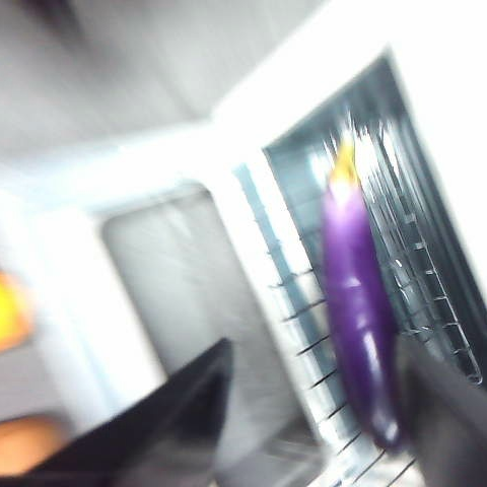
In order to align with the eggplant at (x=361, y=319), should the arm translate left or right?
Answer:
Right.
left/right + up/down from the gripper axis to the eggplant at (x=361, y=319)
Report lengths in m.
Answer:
It's 0.029 m right and 0.071 m down in the gripper's frame.
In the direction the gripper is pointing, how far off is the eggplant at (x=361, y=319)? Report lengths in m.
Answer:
Something like 0.135 m.
